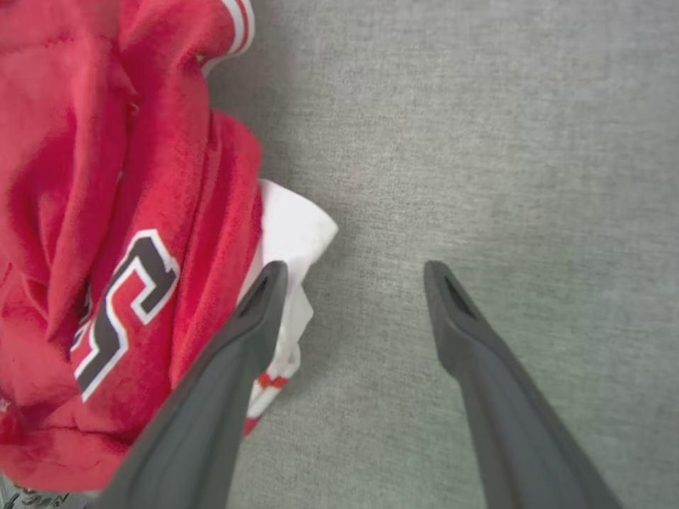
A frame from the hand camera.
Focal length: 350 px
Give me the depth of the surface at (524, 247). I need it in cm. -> Around 12 cm
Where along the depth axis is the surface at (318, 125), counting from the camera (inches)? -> Around 6 in
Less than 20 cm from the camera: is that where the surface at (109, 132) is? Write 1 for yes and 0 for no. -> 1
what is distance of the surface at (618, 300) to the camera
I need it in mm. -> Around 111 mm
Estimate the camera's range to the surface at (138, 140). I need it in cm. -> Around 11 cm
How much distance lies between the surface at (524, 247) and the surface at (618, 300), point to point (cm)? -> Around 3 cm
